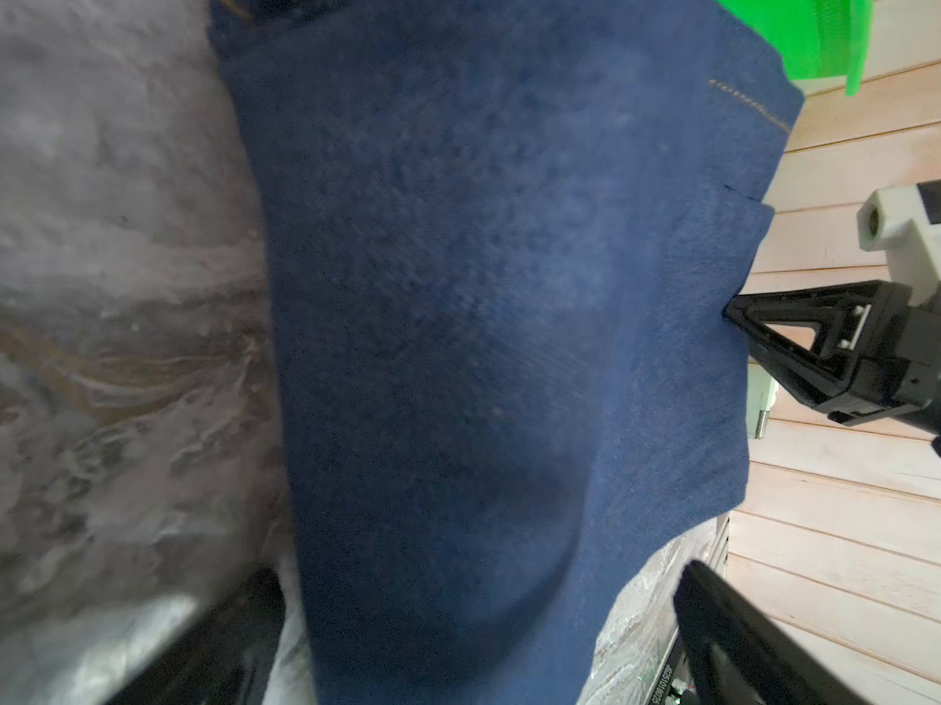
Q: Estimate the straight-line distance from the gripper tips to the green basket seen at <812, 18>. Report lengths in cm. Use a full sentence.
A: Measured at the fingertips, my distance to the green basket seen at <812, 18> is 39.0 cm.
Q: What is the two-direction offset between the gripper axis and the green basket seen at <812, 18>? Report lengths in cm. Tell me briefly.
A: Shift 23.0 cm right and 15.5 cm up.
